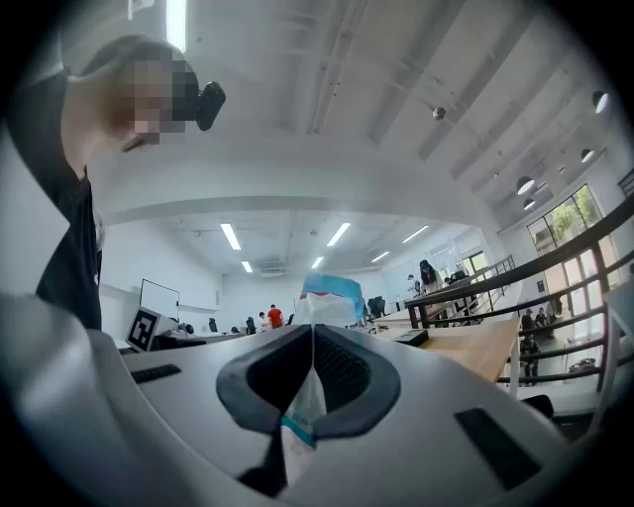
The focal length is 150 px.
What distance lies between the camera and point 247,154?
5.070 ft

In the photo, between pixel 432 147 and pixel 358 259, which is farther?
pixel 358 259

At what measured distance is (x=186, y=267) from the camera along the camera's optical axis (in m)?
3.970

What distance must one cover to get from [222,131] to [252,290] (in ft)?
20.446

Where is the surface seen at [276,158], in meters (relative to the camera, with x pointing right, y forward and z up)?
(-0.462, 1.620, 1.138)

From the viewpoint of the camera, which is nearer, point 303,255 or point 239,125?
point 239,125

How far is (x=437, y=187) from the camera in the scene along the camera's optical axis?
8.593 ft

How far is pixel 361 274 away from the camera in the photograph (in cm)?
743.0

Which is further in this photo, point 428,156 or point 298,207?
point 428,156

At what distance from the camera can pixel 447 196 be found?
2634 mm

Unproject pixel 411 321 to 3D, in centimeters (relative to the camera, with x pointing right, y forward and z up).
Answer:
(101.6, 134.0, -72.4)

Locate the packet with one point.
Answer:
(324, 298)

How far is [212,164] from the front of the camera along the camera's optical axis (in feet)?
4.546

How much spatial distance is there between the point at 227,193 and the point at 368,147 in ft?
8.281

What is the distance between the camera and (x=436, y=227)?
203.39 inches

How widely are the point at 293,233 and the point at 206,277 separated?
387.9 centimetres

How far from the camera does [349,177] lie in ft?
5.816

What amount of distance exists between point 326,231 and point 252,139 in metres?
3.960
